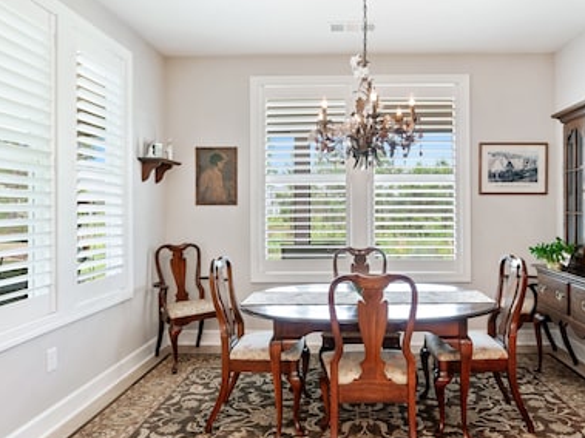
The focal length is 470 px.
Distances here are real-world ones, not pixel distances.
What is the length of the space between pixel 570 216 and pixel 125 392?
352cm

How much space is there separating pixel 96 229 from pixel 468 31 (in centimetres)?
327

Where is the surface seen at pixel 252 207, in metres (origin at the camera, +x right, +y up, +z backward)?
(-0.36, 0.11, -4.50)

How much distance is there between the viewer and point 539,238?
4184 mm

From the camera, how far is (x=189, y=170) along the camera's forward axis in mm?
4612

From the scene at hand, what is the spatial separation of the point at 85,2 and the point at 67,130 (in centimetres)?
96

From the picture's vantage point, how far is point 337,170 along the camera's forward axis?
4412mm

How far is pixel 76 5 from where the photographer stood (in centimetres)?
322

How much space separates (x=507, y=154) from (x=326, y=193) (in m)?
1.75

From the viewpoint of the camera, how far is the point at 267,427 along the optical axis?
9.09 feet

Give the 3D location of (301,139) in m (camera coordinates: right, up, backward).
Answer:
(0.11, 0.76, -4.46)

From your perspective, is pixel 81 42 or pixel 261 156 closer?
pixel 81 42

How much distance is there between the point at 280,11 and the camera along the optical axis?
11.5 feet

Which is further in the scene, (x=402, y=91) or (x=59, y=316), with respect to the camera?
(x=402, y=91)

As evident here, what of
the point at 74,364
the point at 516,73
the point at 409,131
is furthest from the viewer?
the point at 516,73

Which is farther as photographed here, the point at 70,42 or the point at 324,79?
the point at 324,79

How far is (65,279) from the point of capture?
10.0 feet

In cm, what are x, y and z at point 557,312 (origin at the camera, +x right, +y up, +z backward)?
(177, -62, -293)

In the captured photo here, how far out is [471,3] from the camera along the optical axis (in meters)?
3.23

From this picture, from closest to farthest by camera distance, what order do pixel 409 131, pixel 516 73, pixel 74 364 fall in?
pixel 409 131
pixel 74 364
pixel 516 73

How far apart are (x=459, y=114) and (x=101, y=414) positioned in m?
3.75

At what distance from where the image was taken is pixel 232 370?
2756 mm

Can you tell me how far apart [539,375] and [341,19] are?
316 cm
